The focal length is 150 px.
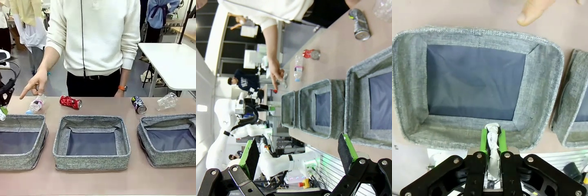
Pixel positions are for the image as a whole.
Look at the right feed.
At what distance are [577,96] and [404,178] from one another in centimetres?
232.6

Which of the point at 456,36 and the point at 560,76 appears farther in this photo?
the point at 456,36

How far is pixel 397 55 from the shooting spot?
0.213 meters

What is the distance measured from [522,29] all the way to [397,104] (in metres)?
0.284

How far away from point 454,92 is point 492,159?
22.2cm

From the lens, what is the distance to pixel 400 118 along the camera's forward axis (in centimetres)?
25.1

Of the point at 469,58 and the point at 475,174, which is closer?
the point at 475,174

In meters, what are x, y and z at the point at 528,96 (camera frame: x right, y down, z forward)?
(0.085, -0.002, 0.325)

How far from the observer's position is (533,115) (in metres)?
0.324

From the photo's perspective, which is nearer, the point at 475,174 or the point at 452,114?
the point at 475,174

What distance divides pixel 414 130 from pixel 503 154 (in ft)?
0.865

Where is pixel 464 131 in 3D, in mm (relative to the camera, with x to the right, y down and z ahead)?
(-60, 77, 333)

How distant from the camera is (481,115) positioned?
34.3 centimetres

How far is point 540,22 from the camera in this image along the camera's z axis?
0.269m

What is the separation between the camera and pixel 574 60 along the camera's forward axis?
283mm

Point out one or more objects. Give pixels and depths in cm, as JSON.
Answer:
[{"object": "white crumpled tissue wad", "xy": [493, 142], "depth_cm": 13.0}]

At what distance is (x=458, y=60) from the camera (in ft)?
0.940

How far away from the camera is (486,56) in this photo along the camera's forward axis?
0.287 metres
